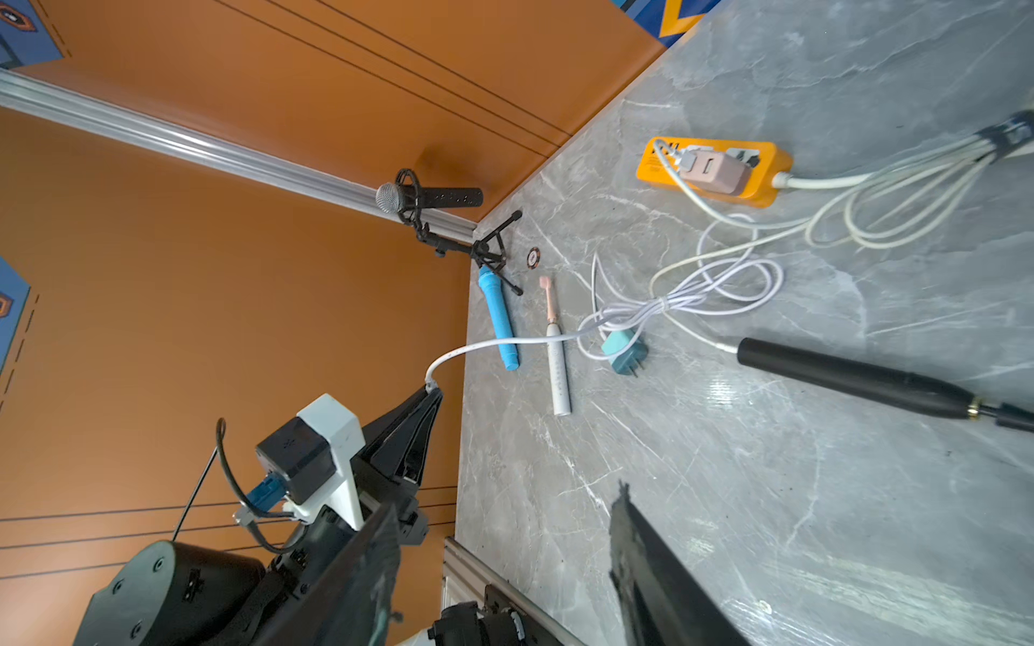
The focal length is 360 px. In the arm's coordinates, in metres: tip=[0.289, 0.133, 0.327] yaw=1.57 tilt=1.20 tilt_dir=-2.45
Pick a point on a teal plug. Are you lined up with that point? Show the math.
Teal plug: pixel (623, 349)
Spot straight below the gripper: (899, 481)
Error right in the picture ≈ -0.204 m
Error up in the picture ≈ 0.129 m
Picture right, in the arm's axes = (cos(yaw), sin(yaw)) = (cos(1.57), sin(1.57)) = (0.001, 1.000)
Picture up, in the arm's axes = (-sin(yaw), cos(yaw)) = (-1.000, 0.001)
Move = error right · picture right + error up · picture up = -0.204 · (0.001, 1.000) + 0.129 · (-1.000, 0.001) = (-0.129, -0.204) m
New position = tip + move = (0.289, 0.133) + (-0.129, -0.204) = (0.160, -0.071) m
Length of the move = √((-0.129)² + (-0.204)²) = 0.241 m
Lined up (within 0.02 m)? 0.241 ≥ 0.02, so no
